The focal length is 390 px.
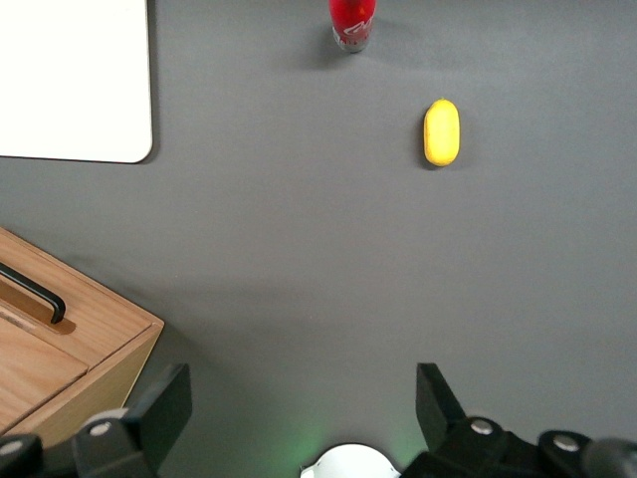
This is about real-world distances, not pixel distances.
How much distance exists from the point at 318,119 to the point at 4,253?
496 mm

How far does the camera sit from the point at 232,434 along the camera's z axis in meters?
0.66

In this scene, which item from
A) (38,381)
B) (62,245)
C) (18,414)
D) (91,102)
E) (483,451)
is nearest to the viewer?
(483,451)

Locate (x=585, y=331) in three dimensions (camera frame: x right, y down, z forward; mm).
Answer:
(404, 141, 585)

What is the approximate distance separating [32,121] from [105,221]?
0.18 meters

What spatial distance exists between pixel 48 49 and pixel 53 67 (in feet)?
0.08

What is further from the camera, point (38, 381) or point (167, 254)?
point (167, 254)

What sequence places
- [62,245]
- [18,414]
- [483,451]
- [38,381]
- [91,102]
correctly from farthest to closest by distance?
[62,245] → [91,102] → [38,381] → [18,414] → [483,451]

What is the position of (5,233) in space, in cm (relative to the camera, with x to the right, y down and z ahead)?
(-50.5, -1.0, 60.4)

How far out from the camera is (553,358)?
59.7cm

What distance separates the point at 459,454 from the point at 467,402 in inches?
24.30

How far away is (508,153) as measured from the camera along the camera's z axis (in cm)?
54.0

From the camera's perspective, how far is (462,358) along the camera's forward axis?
0.61 meters

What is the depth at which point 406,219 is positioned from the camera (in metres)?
0.57

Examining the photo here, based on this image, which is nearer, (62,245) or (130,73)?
(130,73)

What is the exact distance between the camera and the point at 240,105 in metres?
0.55

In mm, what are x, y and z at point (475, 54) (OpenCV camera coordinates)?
(207, -252, 518)

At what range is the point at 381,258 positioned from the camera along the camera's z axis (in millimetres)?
584

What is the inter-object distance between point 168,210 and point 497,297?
0.52 meters

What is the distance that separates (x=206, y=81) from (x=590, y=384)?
0.75 meters

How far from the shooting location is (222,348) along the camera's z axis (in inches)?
24.89

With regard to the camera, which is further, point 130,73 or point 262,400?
point 262,400

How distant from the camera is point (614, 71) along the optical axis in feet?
1.67
